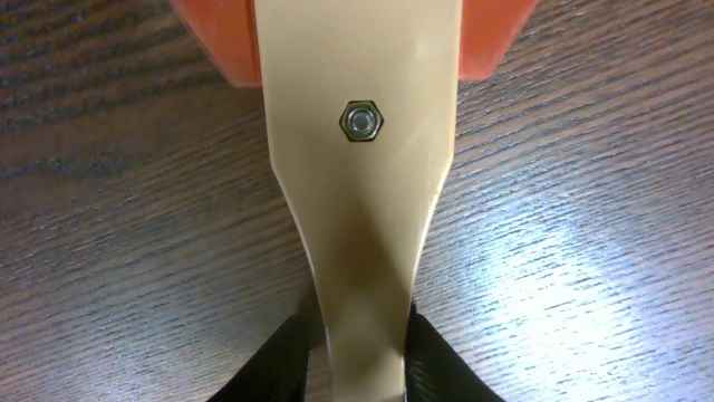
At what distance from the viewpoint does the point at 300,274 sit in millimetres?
92

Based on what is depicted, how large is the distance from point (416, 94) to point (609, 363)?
0.10 m

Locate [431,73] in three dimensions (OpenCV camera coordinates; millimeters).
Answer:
(13, -22, 62)

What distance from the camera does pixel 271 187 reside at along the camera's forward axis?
0.09m

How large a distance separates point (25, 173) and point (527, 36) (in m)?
0.12

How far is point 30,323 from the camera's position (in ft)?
0.32

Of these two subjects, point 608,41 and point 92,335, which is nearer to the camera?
point 608,41

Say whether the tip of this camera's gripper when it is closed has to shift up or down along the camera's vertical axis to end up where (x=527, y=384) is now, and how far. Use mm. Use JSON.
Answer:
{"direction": "down", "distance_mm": 18}

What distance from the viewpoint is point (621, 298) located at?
94 millimetres

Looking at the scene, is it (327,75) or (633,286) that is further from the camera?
(633,286)

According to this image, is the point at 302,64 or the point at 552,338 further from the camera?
the point at 552,338

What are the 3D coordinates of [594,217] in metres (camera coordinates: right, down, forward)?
(0.059, 0.004, 0.088)

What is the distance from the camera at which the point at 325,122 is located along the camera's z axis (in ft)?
0.21

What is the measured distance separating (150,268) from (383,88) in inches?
2.92

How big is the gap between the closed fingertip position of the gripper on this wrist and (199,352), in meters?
0.04

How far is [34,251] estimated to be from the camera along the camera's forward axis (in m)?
0.09

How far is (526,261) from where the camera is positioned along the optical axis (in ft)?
0.30

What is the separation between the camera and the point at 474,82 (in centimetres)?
7.9

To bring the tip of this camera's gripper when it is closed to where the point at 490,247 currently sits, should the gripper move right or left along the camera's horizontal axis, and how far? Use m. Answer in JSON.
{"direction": "right", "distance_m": 0.034}

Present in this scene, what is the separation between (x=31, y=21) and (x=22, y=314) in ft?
0.24

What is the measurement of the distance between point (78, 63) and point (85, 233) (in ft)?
0.13

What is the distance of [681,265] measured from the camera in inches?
3.60

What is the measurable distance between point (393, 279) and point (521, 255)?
3.5cm

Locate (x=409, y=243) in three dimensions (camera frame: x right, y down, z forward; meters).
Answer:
(0.012, 0.009, 0.076)

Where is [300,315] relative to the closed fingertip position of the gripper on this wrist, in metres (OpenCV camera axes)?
(-0.014, -0.004, 0.001)
